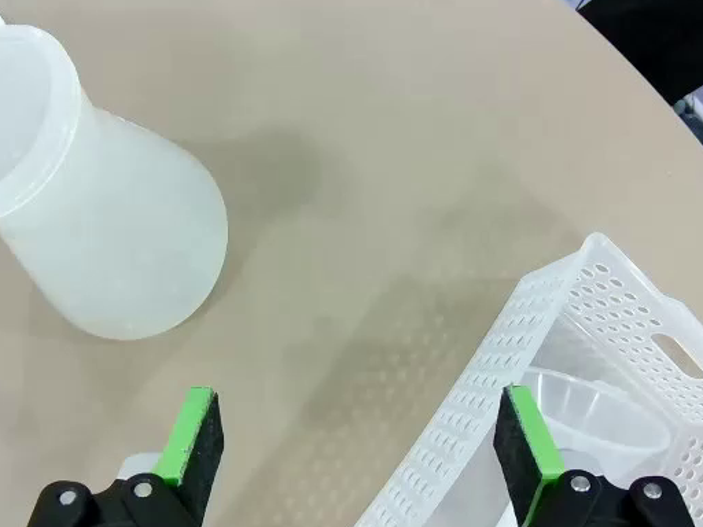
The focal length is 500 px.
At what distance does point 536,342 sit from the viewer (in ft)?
0.690

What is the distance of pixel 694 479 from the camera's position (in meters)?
0.266

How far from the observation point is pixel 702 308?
0.318 m

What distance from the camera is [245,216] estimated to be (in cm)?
26.2

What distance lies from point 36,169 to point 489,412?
188 millimetres

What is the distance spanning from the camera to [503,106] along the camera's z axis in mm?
300

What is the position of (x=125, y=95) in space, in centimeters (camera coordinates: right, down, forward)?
(-13.0, -9.6, 25.6)

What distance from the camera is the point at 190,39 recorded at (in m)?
0.266

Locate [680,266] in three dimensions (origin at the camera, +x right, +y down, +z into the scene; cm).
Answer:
(24.6, 0.4, 31.7)

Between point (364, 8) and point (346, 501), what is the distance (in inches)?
11.65

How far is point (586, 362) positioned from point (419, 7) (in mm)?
256

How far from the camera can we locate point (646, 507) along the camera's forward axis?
0.260 feet

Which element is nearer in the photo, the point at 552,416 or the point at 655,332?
the point at 655,332

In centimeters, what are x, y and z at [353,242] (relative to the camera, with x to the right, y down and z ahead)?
(0.1, -1.2, 27.1)

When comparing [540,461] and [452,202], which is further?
[452,202]

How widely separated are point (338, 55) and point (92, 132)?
20.4 centimetres

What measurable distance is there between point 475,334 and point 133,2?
29.2cm

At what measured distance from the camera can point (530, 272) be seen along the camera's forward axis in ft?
0.950

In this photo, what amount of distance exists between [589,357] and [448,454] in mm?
139

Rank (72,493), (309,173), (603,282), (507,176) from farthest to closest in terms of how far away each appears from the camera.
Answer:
(507,176)
(309,173)
(603,282)
(72,493)

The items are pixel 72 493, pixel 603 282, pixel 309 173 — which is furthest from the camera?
pixel 309 173

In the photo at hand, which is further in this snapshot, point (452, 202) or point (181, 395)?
point (452, 202)

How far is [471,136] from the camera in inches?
11.52
